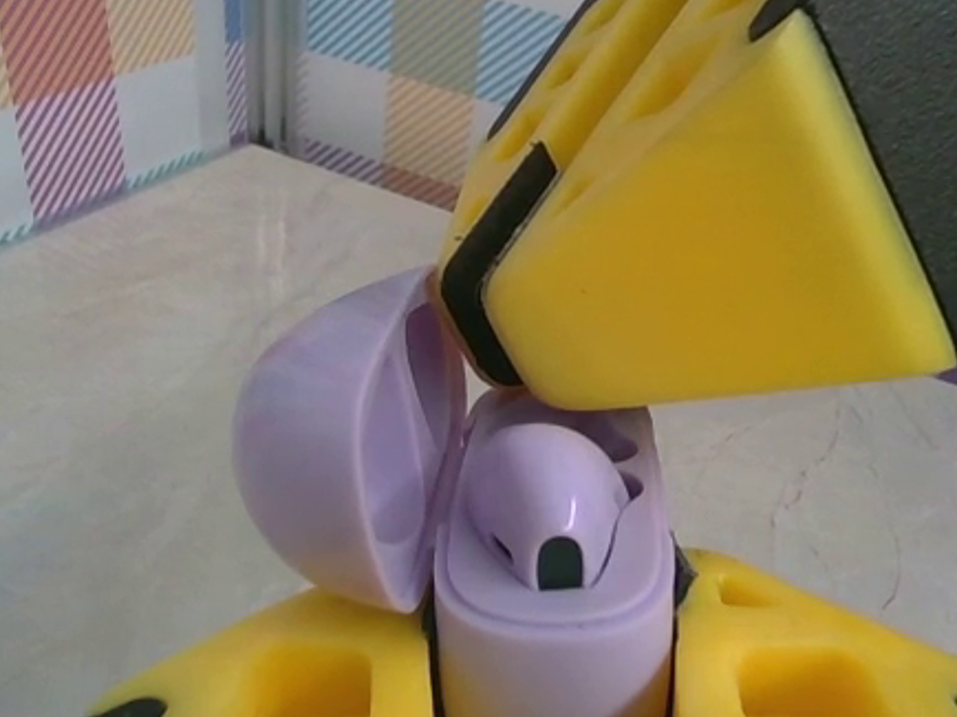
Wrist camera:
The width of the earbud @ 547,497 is 1.3 cm.
